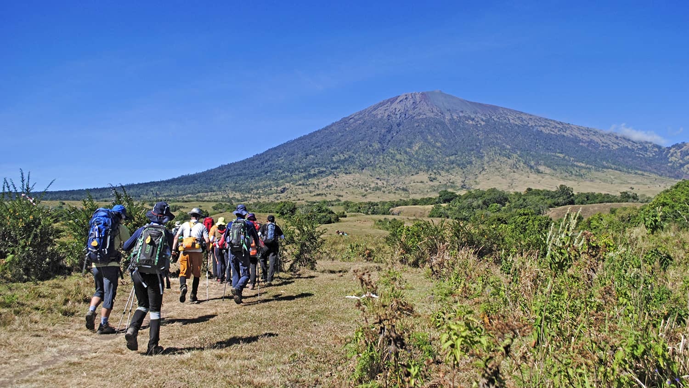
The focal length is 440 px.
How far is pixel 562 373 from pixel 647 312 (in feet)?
4.24

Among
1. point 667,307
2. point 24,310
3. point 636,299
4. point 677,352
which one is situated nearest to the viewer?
point 677,352

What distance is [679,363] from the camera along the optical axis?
3350 mm

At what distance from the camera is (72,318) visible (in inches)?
267

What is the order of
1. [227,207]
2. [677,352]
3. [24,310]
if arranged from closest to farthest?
[677,352] < [24,310] < [227,207]

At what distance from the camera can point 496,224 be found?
1670 centimetres

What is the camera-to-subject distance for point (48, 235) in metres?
10.6

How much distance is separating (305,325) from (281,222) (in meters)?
28.8

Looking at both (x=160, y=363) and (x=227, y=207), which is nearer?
(x=160, y=363)

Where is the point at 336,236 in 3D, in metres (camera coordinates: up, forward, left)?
(-2.38, 24.17, 0.45)

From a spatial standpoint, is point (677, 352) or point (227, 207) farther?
point (227, 207)

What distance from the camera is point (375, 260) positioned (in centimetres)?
1548

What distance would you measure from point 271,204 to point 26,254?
64280 millimetres

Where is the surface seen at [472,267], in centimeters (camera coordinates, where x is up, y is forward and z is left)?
(-146, 862, -253)

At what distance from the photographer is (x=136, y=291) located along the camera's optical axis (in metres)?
5.32

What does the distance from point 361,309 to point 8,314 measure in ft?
17.9

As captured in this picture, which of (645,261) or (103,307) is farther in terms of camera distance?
(645,261)

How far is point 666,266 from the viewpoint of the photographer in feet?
28.7

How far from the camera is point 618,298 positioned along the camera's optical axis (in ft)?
14.0

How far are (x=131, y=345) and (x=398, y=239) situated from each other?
10.5m

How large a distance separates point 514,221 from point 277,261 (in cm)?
1259

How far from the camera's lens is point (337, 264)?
14.9 meters

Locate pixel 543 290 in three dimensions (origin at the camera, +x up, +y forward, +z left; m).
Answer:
(-1.04, 4.74, -2.16)
